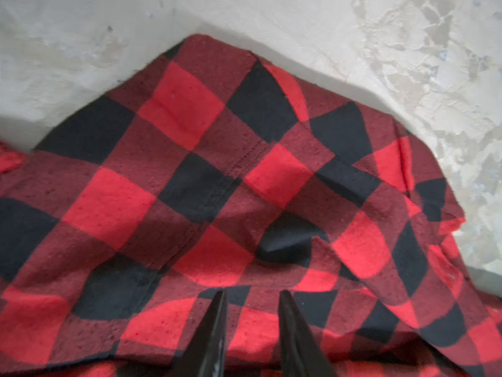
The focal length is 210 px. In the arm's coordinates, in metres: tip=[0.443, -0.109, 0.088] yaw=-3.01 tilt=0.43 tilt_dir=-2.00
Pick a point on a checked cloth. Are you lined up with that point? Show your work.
Checked cloth: at (192, 162)
Where the gripper would land: (234, 257)
Gap right in the image ≈ -0.025 m
Gap up in the image ≈ 0.059 m
Image right, in the arm's axes = (cos(yaw), sin(yaw)) = (cos(-3.01), sin(-3.01)) = (-0.991, -0.131)
Image up, in the arm's axes = (-sin(yaw), cos(yaw)) = (0.131, -0.991)
Move = gap right × image right + gap up × image up = -0.025 × (-0.991, -0.131) + 0.059 × (0.131, -0.991) = (0.033, -0.055) m
Target = tip + move = (0.443, -0.109) + (0.033, -0.055) = (0.476, -0.164) m
Distance to move = √(0.033² + (-0.055)²) = 0.064 m
Lined up (within 0.02 m)? 0.064 ≥ 0.02, so no
